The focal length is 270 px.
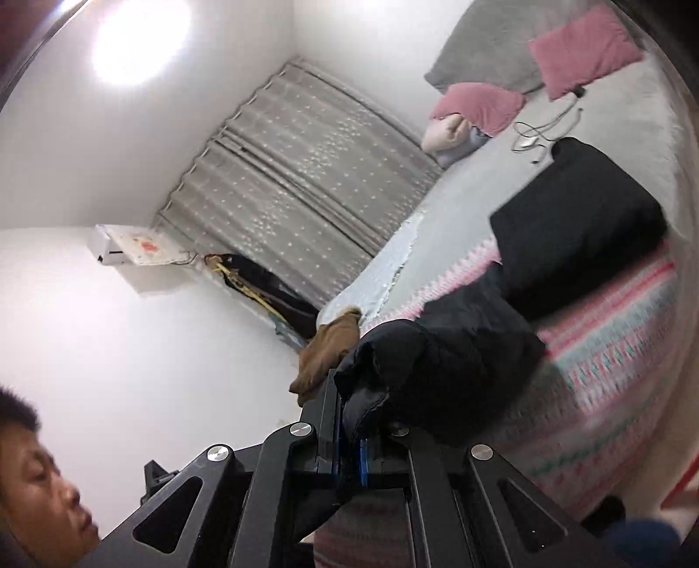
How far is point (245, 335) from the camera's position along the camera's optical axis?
2.518 m

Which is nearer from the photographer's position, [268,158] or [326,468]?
[326,468]

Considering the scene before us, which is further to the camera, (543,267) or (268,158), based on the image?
(268,158)

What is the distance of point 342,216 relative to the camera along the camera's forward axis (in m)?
3.044

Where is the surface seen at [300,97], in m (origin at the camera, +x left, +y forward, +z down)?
(0.638, 2.671, -2.733)

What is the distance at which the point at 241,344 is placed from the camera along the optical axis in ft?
7.586

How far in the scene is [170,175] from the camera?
7.983 ft

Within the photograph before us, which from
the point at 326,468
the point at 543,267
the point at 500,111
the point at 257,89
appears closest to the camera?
the point at 326,468

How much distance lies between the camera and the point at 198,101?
75.68 inches

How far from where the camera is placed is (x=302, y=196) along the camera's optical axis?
293.8 centimetres

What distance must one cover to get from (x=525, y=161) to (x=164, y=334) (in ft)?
7.346

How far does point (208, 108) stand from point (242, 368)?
288.0 centimetres

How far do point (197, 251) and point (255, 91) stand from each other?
7.501 ft

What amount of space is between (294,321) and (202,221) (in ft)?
5.560

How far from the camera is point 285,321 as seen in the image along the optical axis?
301.4cm

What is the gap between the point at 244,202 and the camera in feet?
9.466

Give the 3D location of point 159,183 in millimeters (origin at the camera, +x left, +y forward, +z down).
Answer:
(2218, 2336, -1467)

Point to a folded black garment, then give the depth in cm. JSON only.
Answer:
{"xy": [577, 236], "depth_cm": 27.0}
